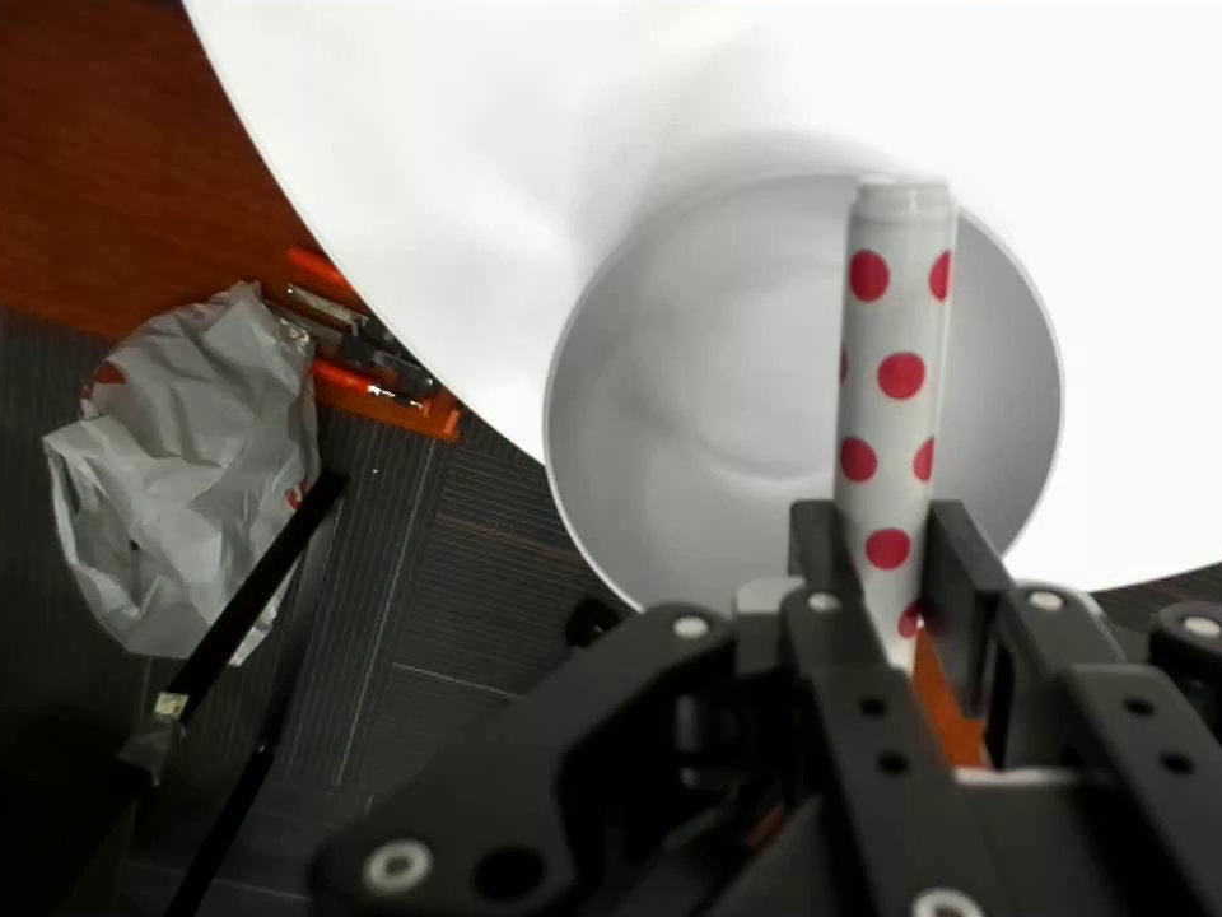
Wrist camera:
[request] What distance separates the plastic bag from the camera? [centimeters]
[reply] 89.7 cm
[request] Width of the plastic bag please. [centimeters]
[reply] 23.7 cm
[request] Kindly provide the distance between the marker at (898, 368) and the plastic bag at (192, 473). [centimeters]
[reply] 91.2 cm
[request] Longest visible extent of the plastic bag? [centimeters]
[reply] 35.0 cm
